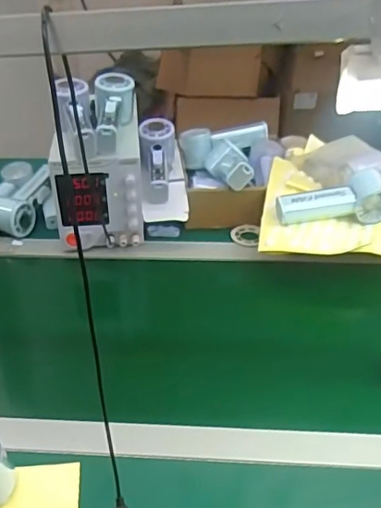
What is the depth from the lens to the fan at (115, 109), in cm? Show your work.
Edge pixels: (114, 72), (118, 155)
True size parallel to the image plane ≈ 11.9 cm
Apparent size = √((118 - 114)² + (155 - 72)²) = 83 px
Focal length ≈ 520 px
Depth = focal length · true size / apparent size = 520 · 11.9 / 83 = 74.6 cm
